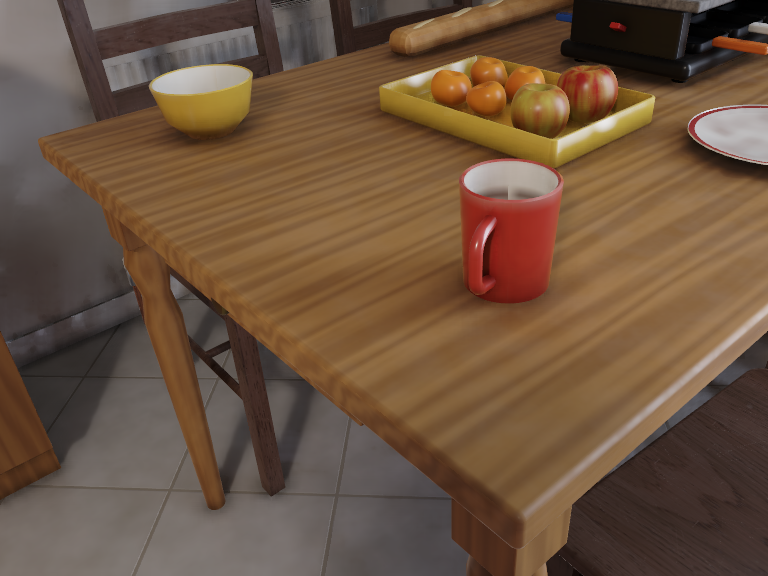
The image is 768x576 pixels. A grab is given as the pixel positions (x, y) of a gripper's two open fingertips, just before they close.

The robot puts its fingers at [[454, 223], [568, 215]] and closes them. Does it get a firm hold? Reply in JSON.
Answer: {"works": true}

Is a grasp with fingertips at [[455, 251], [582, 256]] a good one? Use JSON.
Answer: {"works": false, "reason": "off_balance"}

